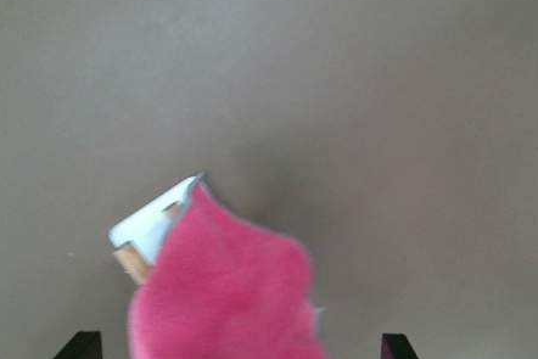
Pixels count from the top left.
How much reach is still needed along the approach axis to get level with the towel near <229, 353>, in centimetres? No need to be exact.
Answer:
18 cm from the fingertips.
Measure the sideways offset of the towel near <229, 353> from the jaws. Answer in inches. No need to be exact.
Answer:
About 1 in to the left, I think.
